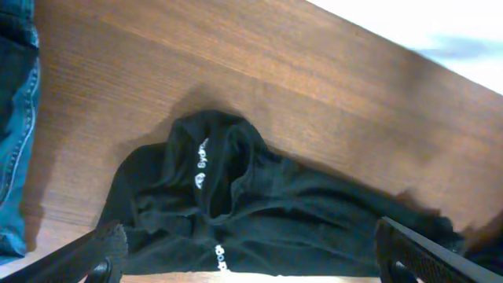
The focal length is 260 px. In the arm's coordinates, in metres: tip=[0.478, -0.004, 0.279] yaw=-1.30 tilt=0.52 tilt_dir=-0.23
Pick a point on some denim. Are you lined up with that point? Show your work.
Denim: pixel (20, 65)
Going straight down, the gripper lands at: (201, 167)
Offset right in the picture ≈ -0.172 m
Offset up in the picture ≈ 0.104 m
Picture right, in the arm's axes = (cos(yaw), sin(yaw)) = (cos(-1.30), sin(-1.30)) = (0.267, -0.964)
Picture up, in the arm's axes = (-sin(yaw), cos(yaw)) = (0.964, 0.267)
Move = offset right × picture right + offset up × picture up = -0.172 × (0.267, -0.964) + 0.104 × (0.964, 0.267) = (0.054, 0.194) m
Goal = tip + move = (0.478, -0.004) + (0.054, 0.194) = (0.532, 0.190) m
Distance to move = √(0.054² + 0.194²) = 0.201 m
Lined up (within 0.02 m)? 0.201 ≥ 0.02, so no
